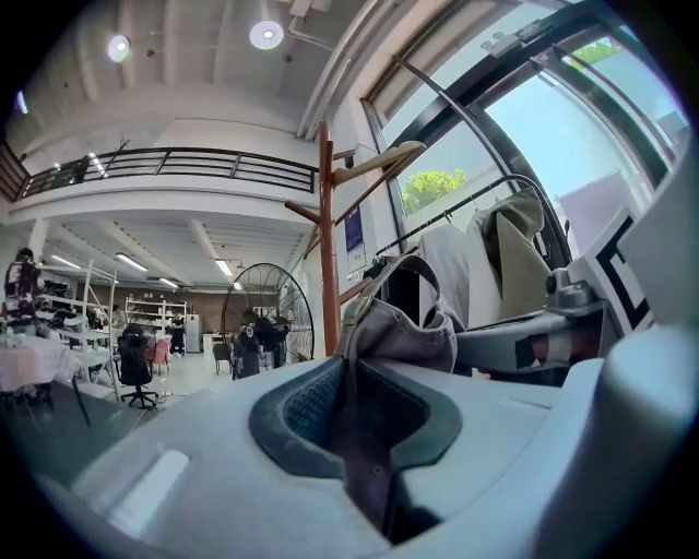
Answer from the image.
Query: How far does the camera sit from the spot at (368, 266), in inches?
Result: The camera is 51.2 in from the spot at (368, 266).
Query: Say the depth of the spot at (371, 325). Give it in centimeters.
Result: About 10.4 cm from the camera.
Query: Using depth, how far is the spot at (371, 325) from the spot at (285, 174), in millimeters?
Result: I get 3092 mm.
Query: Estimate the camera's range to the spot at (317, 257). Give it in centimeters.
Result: That's 255.0 cm.
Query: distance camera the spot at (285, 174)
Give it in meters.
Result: Roughly 2.390 m.
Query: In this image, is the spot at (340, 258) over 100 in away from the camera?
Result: no
